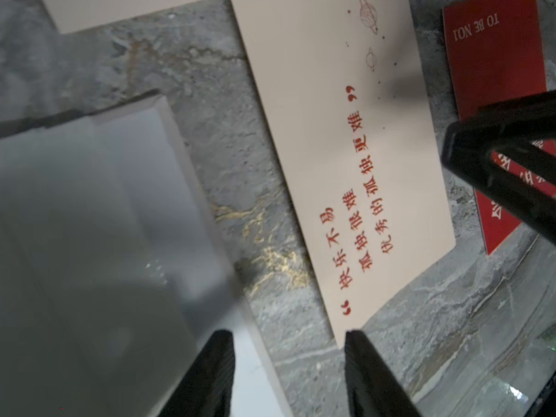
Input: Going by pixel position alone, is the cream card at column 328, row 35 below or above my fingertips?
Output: The cream card at column 328, row 35 appears above the fingertips in the image.
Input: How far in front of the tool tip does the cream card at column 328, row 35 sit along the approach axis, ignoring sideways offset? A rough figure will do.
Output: 8 cm ahead.
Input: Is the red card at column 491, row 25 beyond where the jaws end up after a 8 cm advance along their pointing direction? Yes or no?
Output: Yes.
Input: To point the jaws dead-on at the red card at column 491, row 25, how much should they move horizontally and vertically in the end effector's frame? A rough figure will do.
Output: You'd move 12 cm right and 8 cm up.
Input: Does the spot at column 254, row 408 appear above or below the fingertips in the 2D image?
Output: In the 2D image, the spot at column 254, row 408 is below the fingertips.
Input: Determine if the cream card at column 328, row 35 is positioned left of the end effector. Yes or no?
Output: No.
